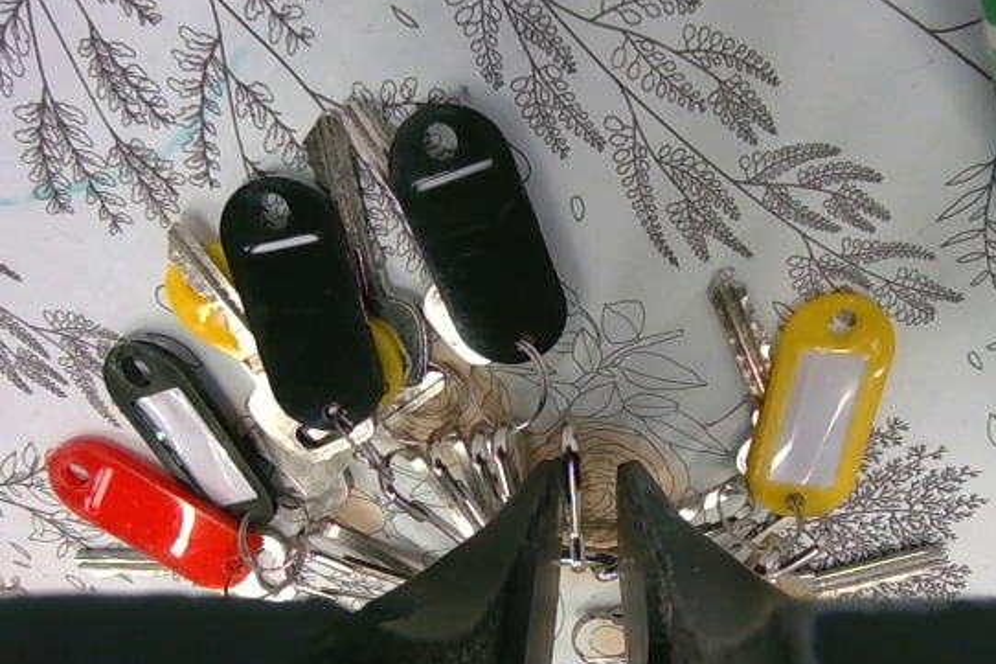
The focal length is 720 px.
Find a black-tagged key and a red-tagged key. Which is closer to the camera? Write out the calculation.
Black-tagged key: at (464, 195), depth ≈ 12.6 cm
Red-tagged key: at (100, 480), depth ≈ 15.8 cm
Comparison: 12.6 < 15.8
Answer: black-tagged key
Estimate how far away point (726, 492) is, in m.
0.158
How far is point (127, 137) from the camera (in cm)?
12.7
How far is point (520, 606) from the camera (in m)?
0.075
